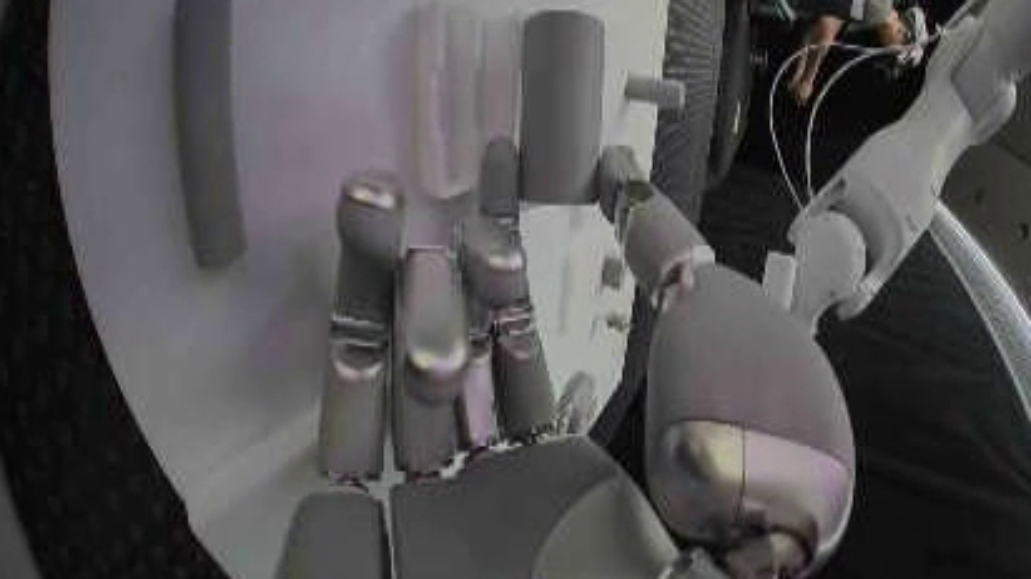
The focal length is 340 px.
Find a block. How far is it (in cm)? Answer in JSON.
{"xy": [560, 104], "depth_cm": 12.6}
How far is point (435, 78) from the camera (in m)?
0.102
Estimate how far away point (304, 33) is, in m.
0.071
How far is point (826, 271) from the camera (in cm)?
29.9
